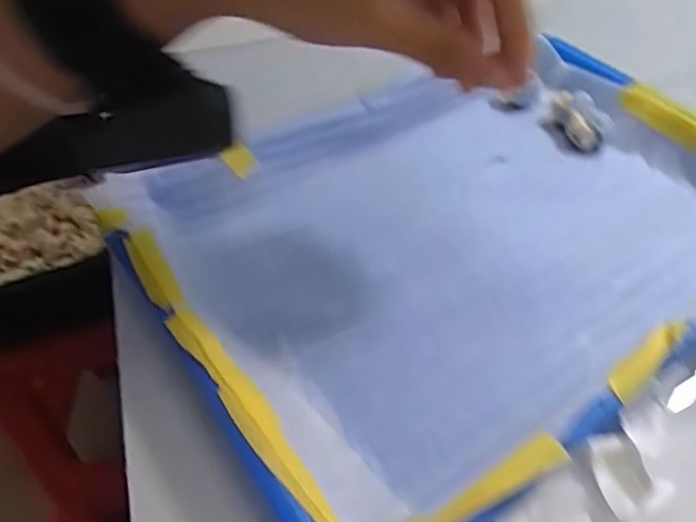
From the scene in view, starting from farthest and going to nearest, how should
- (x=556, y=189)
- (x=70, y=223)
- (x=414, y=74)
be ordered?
(x=70, y=223)
(x=414, y=74)
(x=556, y=189)

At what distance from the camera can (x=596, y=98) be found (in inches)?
15.04

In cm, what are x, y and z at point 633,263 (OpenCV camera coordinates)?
(15.3, 0.1, 30.3)

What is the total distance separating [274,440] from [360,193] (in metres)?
0.167

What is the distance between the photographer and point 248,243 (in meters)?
0.334

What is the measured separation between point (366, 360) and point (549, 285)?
102 mm

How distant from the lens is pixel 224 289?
307 millimetres

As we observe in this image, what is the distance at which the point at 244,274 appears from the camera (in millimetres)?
314

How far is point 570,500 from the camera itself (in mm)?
212

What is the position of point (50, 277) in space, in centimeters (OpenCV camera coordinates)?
(-26.2, 1.5, 55.5)

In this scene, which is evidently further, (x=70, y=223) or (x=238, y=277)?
(x=70, y=223)

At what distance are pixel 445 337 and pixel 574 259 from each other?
0.087m

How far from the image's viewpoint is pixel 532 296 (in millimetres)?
289

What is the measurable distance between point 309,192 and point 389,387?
14.1cm

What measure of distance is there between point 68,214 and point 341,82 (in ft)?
1.145

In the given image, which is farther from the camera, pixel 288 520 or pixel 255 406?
pixel 255 406

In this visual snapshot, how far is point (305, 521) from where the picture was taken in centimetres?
20.2

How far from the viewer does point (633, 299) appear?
28.9 centimetres

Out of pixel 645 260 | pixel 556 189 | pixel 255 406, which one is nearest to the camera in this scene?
pixel 255 406

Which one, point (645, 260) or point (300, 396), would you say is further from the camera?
point (645, 260)

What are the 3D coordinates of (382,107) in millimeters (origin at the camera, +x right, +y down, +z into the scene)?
(24, -98, 384)

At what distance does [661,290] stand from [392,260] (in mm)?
141

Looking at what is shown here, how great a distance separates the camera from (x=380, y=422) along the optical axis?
0.833ft
